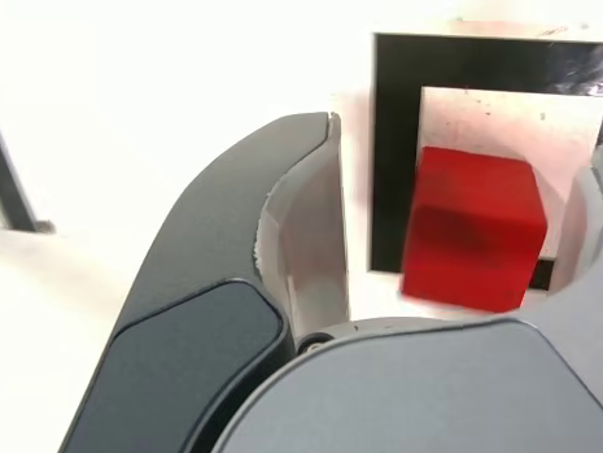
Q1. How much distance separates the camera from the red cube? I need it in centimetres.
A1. 16.0

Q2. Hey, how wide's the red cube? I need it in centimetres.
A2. 4.1

